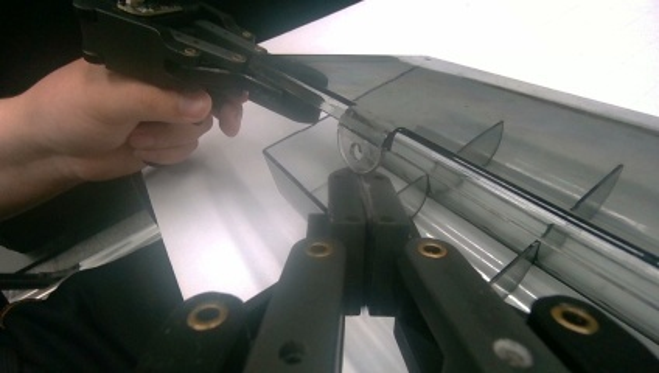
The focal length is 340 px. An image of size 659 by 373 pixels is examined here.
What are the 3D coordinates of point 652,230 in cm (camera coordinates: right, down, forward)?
(14.6, 2.0, 15.2)

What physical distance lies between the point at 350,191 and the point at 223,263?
0.12 m

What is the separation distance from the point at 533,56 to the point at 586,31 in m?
0.06

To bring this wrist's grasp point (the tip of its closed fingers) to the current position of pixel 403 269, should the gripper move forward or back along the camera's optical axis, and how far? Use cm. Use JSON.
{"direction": "back", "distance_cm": 4.2}

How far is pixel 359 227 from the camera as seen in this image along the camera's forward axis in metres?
0.08

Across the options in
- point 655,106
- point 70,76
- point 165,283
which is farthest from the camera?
point 165,283

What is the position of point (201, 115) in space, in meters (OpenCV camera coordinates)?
(-0.070, -0.038, 0.184)

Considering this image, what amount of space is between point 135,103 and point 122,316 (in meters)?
0.20

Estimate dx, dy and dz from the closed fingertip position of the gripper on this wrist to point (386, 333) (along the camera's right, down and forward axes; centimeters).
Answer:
(1.5, 5.6, 3.0)

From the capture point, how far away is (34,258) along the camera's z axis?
3.767 feet

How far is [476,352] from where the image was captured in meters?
0.05

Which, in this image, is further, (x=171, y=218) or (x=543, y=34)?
(x=543, y=34)

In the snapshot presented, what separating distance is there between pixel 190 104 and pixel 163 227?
9.0cm

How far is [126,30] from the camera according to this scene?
16.0cm

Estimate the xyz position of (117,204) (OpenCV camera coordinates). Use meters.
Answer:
(-0.749, 0.064, 1.188)

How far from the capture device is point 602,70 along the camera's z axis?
253 millimetres

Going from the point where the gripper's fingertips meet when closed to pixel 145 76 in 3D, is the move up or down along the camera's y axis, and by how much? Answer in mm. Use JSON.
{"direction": "up", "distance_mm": 63}

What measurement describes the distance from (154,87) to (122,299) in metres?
0.21

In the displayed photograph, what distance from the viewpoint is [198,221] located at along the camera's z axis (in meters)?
0.22

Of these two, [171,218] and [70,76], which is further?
[171,218]

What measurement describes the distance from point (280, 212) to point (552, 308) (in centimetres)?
16.9

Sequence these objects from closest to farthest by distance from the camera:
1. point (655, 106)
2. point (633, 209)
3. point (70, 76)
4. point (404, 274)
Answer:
point (404, 274) → point (633, 209) → point (70, 76) → point (655, 106)

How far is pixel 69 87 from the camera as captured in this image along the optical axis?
7.40 inches

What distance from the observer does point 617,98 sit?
225 millimetres

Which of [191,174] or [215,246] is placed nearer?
[215,246]

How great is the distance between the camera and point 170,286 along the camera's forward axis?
0.30 m

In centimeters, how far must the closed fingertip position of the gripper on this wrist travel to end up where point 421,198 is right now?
8.5
